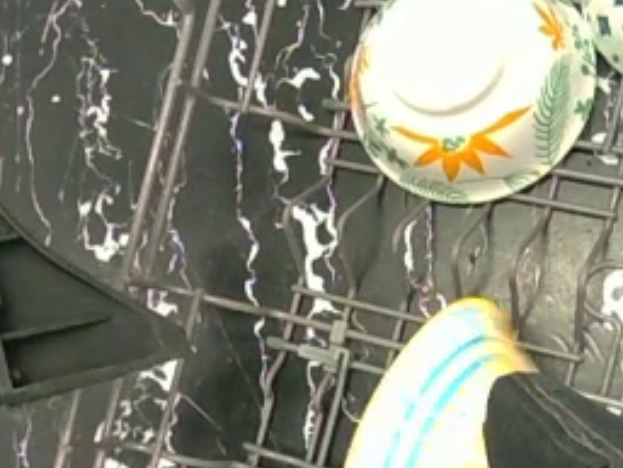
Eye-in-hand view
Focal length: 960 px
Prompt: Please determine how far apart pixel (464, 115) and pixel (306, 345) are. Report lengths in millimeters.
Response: 150

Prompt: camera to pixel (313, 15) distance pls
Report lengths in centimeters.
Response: 53.3

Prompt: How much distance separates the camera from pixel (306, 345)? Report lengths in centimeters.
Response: 50.5

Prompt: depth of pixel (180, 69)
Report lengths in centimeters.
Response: 46.8

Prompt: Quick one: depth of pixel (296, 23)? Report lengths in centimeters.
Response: 53.6

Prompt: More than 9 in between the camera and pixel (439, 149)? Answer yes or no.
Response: yes

